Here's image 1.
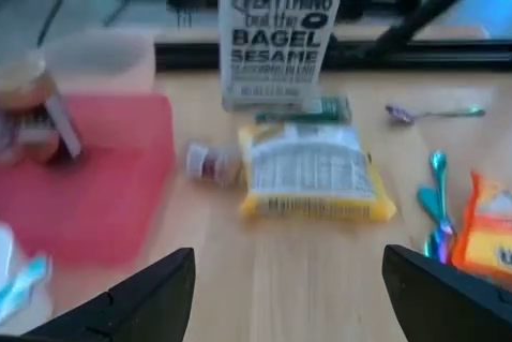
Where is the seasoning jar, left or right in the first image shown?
left
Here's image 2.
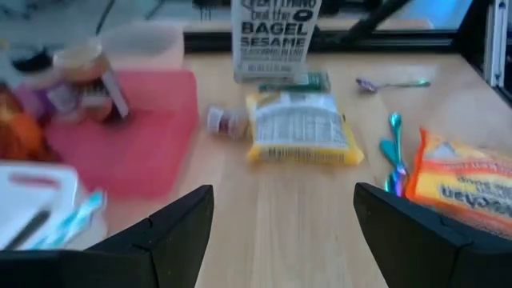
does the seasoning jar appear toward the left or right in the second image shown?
left
